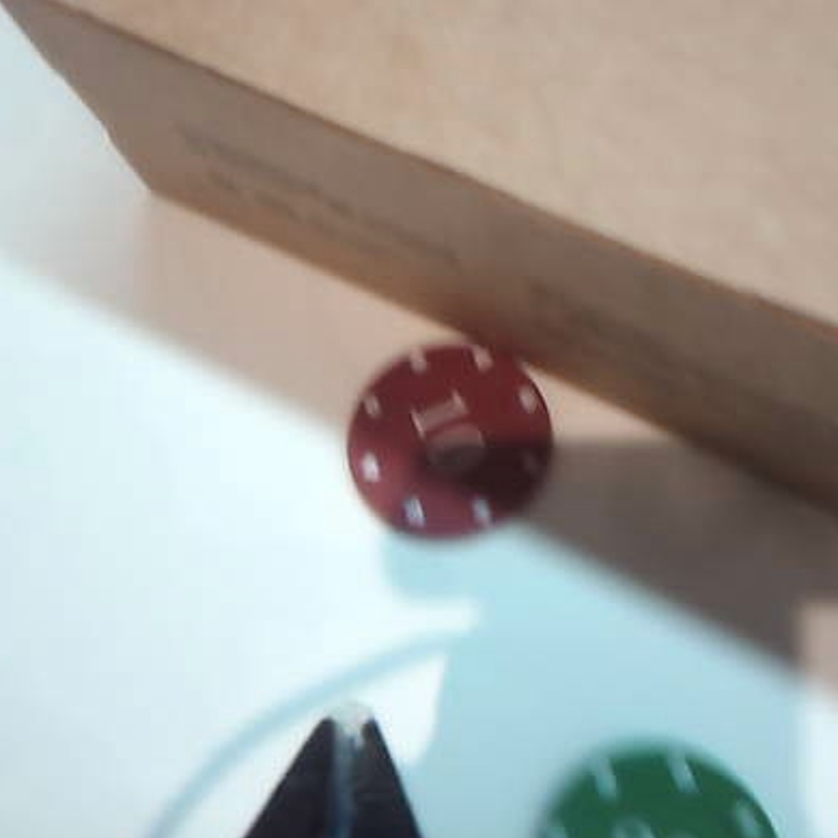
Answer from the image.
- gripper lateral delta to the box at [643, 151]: 3.4 cm right
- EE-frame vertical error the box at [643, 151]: 3.7 cm up
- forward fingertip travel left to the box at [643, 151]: 5.7 cm
